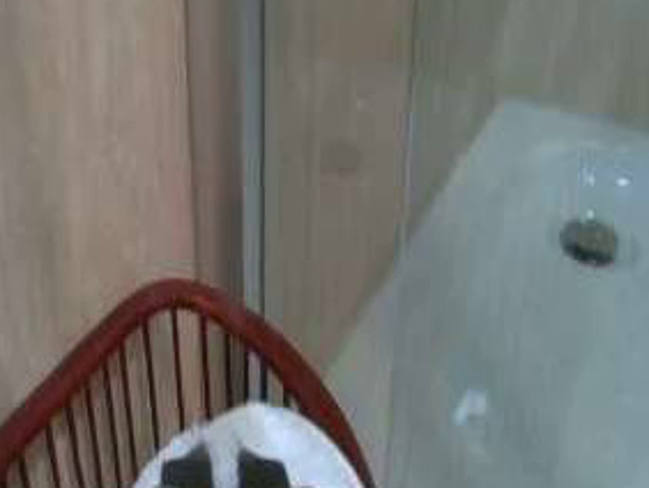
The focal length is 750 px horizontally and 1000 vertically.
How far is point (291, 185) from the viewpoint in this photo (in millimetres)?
445

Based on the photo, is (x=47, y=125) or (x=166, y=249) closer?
(x=47, y=125)

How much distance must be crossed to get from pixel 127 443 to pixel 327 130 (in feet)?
0.600

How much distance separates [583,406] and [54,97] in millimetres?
297

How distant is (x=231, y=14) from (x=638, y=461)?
0.902 feet

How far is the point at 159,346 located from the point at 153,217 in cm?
5.9

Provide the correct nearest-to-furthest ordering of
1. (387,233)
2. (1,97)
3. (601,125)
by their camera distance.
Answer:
(1,97)
(601,125)
(387,233)

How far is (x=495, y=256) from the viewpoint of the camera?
0.412m

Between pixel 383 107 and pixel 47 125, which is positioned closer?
pixel 47 125

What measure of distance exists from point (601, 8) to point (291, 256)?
0.195m

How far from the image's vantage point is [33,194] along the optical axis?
1.100 ft

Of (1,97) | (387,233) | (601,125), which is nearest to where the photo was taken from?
(1,97)

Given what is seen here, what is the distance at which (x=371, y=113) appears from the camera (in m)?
0.413

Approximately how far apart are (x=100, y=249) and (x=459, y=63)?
19.8 centimetres

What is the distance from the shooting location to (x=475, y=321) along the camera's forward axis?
43.0 centimetres

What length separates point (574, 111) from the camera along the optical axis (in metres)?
0.374

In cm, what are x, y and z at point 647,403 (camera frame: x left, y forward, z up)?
(-15.7, 40.7, -6.0)

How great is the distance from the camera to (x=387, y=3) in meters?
0.388

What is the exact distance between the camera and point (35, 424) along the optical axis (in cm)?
36.1

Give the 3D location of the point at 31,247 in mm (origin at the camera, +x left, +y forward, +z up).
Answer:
(142, 342, -2)

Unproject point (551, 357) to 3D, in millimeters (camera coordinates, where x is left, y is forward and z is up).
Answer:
(-115, 420, -45)

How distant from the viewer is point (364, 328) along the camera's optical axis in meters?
0.462

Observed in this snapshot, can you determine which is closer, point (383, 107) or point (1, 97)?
point (1, 97)
